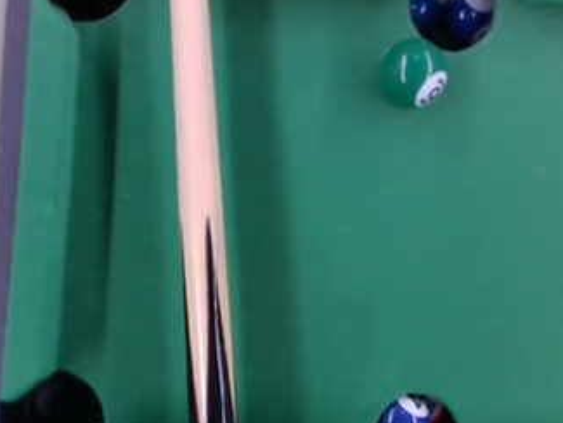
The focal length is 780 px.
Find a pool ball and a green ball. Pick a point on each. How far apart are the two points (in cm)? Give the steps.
Pool ball: pixel (404, 420), depth ≈ 31.8 cm
Green ball: pixel (414, 66), depth ≈ 29.2 cm
Gap across the image ≈ 13.5 cm
Depth gap = 31.8 − 29.2 = 2.6 cm
Straight-line distance = √(gap across the image² + depth gap²) = √(13.5² + 2.6²) = 13.7 cm
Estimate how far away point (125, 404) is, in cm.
31.3
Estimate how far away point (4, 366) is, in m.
0.291
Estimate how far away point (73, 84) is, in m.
0.295
